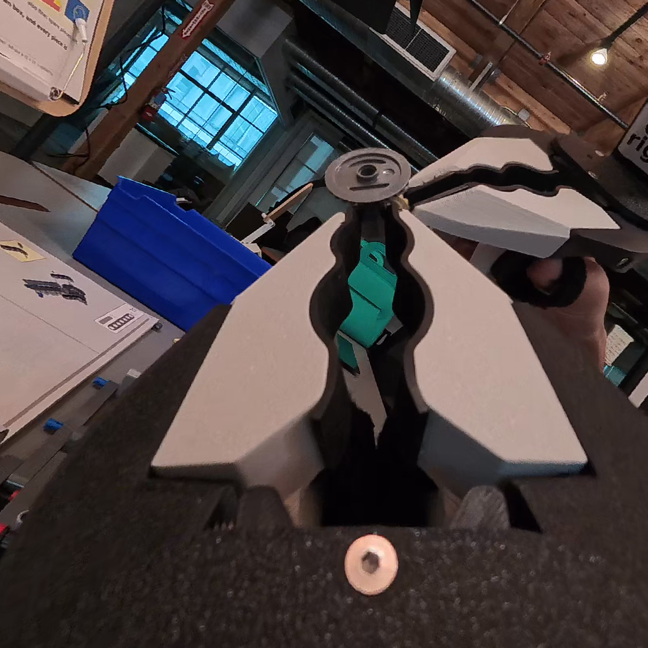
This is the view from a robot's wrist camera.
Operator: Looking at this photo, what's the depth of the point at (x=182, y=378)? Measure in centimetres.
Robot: 8.4 centimetres
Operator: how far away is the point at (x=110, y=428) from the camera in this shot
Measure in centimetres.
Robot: 7.7 centimetres
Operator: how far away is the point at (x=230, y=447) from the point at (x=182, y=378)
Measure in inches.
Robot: 0.7 inches
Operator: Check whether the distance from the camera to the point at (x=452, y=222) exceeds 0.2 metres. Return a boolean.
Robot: false
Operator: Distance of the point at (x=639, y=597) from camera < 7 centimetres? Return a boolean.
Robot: true
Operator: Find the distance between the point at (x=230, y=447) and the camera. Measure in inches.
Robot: 2.8 inches
